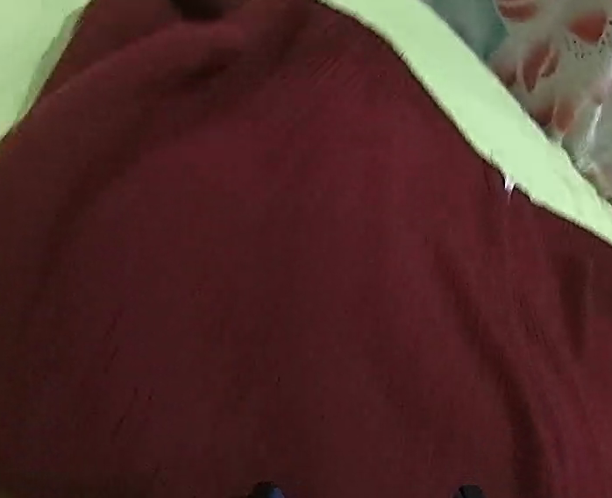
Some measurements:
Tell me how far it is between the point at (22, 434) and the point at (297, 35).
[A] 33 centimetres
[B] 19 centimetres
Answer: B
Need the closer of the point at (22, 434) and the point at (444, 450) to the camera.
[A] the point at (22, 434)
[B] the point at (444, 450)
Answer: A
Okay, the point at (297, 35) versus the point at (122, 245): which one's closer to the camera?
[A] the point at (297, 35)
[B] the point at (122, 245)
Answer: B
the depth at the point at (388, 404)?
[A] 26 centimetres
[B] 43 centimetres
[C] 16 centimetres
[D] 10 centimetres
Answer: C
